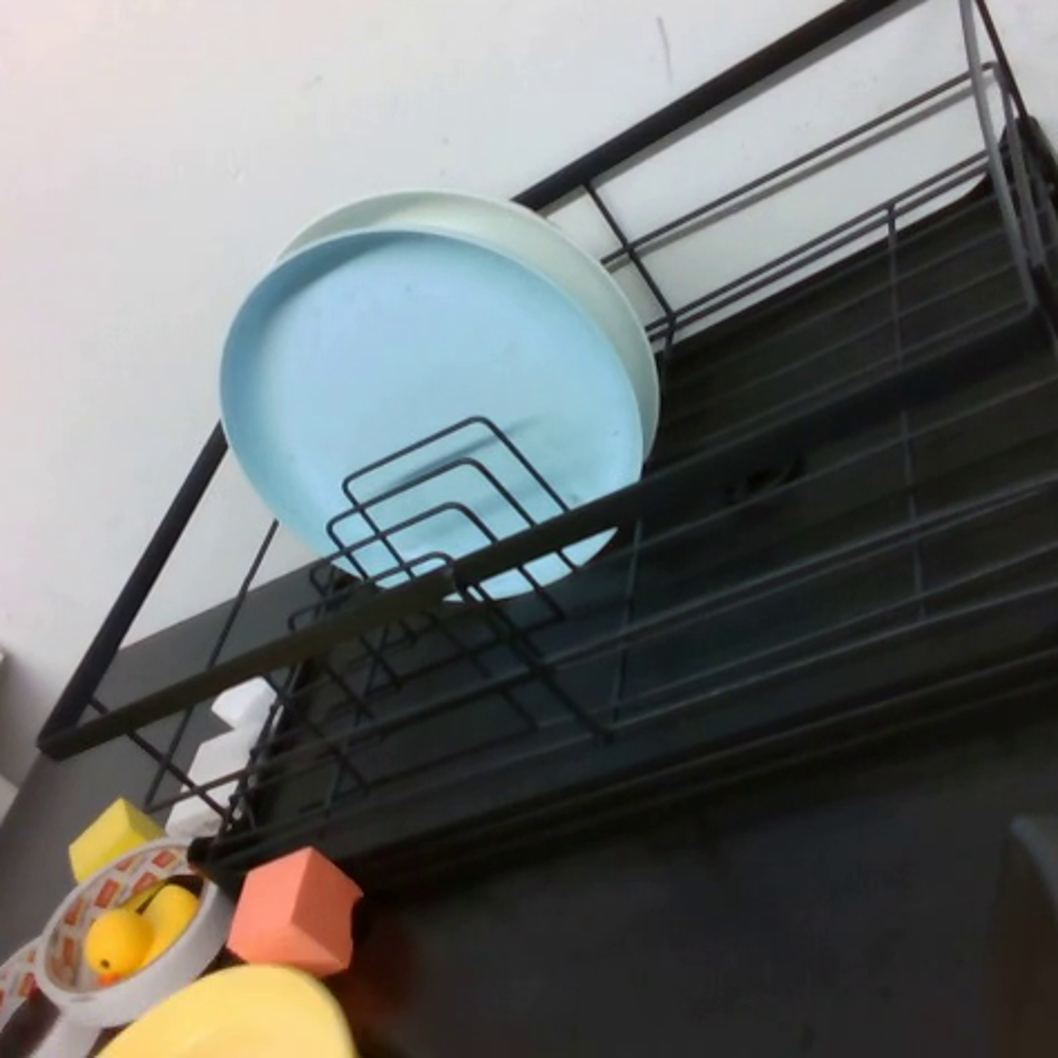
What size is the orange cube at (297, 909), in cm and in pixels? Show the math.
Actual size ≈ 4.5 cm
Endpoints: (287, 962), (309, 848)
Size in pixels = √((309 - 287)² + (962 - 848)²) = 116 px
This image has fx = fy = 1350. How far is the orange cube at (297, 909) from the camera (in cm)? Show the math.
Distance from the camera = focal length × actual size / size in pixels = 1350 × 4.5 / 116 = 52.4 cm
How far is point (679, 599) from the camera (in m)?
0.571
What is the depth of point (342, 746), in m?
0.630
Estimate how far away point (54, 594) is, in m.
0.951
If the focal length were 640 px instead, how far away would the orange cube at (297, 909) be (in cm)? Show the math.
Distance from the camera = focal length × actual size / size in pixels = 640 × 4.5 / 116 = 24.8 cm
